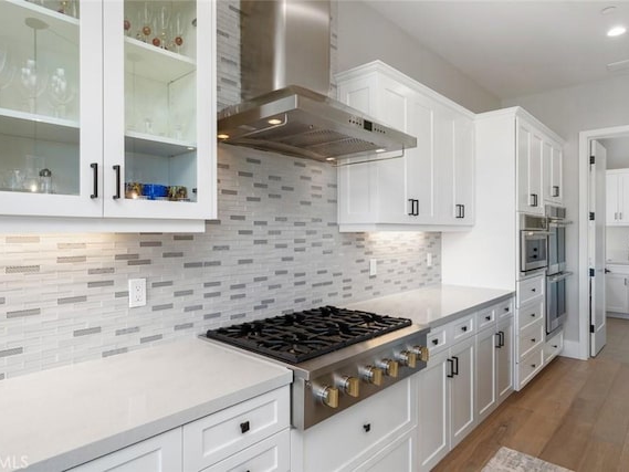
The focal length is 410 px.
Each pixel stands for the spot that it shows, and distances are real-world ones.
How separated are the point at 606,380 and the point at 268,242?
352cm

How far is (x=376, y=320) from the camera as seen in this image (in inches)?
82.8

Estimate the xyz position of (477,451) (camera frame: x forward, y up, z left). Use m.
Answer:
(2.54, -1.33, -1.00)

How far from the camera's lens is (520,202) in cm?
329

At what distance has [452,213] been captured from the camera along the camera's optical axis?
3100mm

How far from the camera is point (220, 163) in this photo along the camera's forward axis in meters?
1.94

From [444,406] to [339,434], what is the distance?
0.99 meters

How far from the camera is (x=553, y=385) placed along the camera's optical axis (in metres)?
3.62

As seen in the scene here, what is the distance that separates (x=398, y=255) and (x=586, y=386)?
2.15m

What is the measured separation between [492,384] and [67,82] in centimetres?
303

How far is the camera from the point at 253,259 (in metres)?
2.08

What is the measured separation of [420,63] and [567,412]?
2.97 m

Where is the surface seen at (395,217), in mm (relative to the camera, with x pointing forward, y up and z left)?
(2461, 113, -483)

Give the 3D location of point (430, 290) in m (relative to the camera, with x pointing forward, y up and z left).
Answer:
(3.29, -0.43, -0.93)

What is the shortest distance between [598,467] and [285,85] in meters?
2.76

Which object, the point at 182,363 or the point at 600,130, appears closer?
the point at 182,363

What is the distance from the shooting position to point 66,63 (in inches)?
47.1

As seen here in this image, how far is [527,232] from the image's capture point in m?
3.38

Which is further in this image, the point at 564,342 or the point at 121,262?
the point at 564,342

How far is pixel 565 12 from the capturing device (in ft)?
9.67

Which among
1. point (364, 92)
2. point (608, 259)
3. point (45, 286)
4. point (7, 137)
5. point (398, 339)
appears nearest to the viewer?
point (7, 137)

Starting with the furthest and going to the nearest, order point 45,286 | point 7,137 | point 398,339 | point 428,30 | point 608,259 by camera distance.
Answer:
point 608,259
point 428,30
point 398,339
point 45,286
point 7,137

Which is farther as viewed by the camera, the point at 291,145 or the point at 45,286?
the point at 291,145
